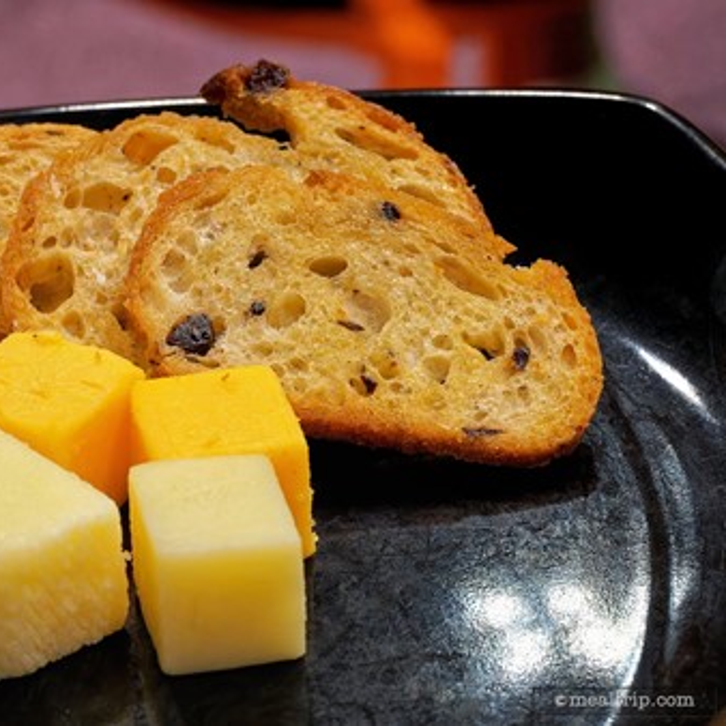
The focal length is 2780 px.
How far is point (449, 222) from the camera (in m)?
0.349
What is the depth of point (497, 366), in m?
0.335
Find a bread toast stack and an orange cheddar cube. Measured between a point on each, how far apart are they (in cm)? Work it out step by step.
Bread toast stack: at (209, 269), depth ≈ 34.2 cm
Orange cheddar cube: at (226, 428), depth ≈ 31.1 cm
Offset in the image plane ≈ 1.9 cm
Depth offset = 34.2 - 31.1 = 3.1 cm
Distance = sqrt(offset in the image plane^2 + depth offset^2) = sqrt(1.9^2 + 3.1^2) = 3.6 cm
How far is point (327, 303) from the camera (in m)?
0.338
